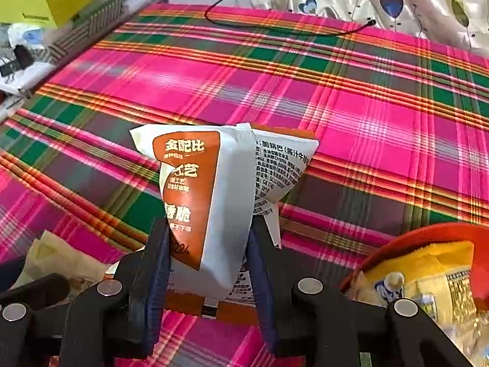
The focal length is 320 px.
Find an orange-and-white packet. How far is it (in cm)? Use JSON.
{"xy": [220, 177], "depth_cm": 11.6}
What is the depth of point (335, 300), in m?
0.07
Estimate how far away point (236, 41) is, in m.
0.49
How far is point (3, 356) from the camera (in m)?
0.05
